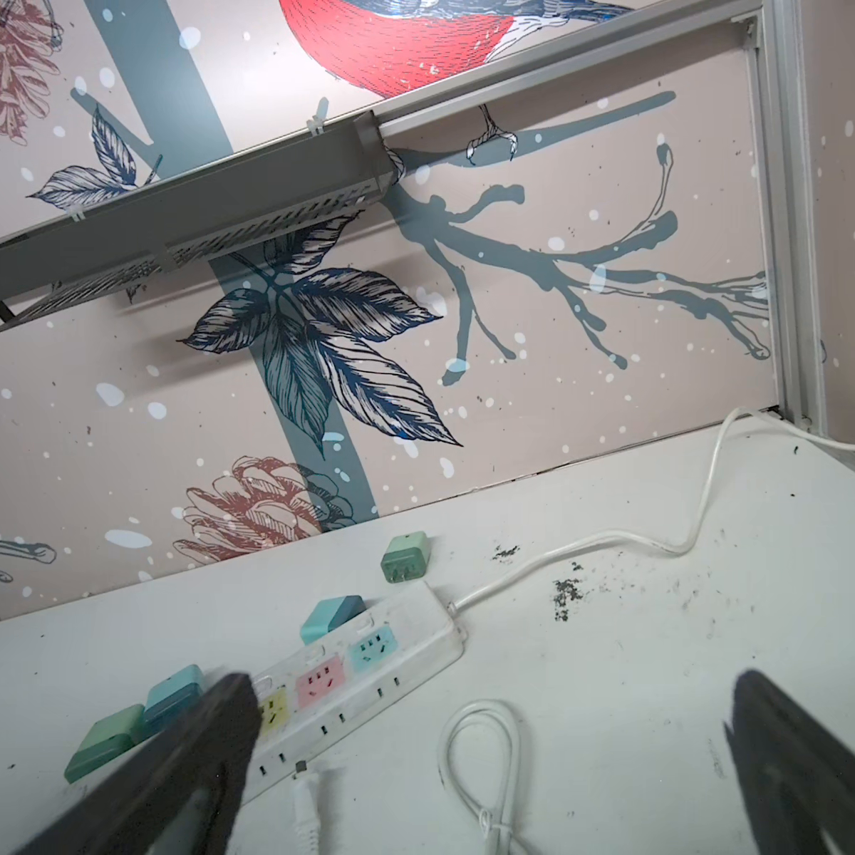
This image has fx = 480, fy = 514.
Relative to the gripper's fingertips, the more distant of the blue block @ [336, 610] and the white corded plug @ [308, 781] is the blue block.
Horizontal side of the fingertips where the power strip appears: left
